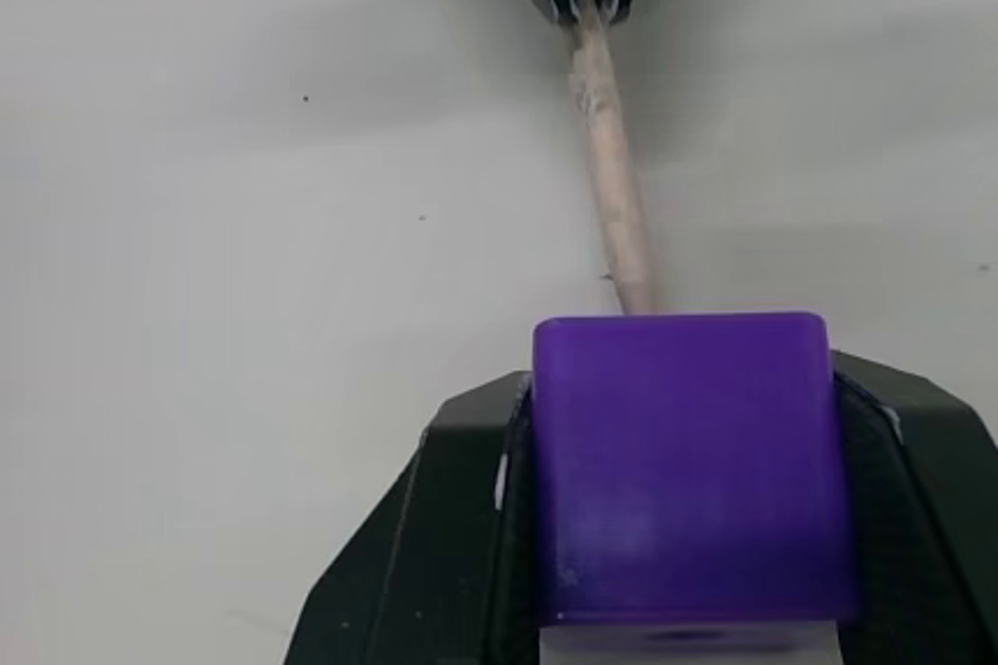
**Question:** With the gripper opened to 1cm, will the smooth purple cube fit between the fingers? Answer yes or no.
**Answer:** No.

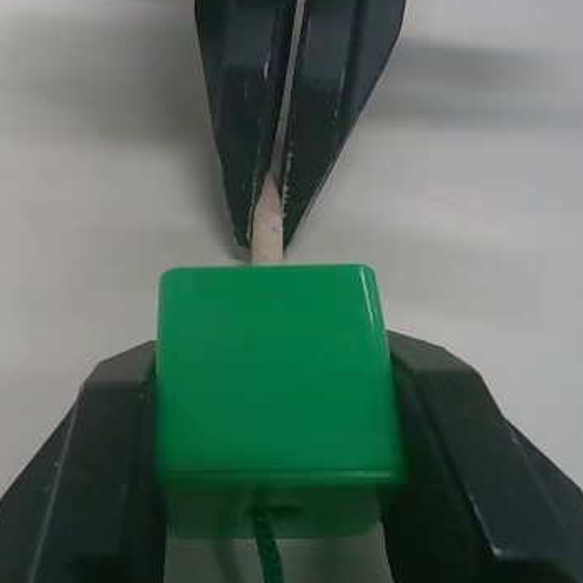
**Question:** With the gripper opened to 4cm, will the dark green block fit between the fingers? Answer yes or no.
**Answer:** Yes.

